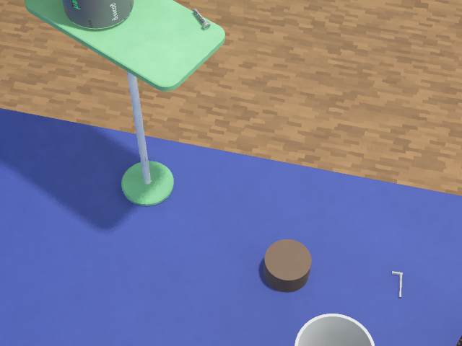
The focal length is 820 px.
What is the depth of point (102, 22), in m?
0.751
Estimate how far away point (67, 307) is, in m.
0.911
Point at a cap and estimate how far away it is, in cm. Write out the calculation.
Location: (287, 265)
Endpoints: (283, 291), (290, 239)
Span in the image = sqrt((290 - 283)**2 + (291 - 239)**2) = 52 px
Actual span ~ 5.8 cm
Distance from the camera = focal length * actual span / span in the image = 820 * 5.8 / 52 = 91.5 cm
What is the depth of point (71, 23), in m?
0.766
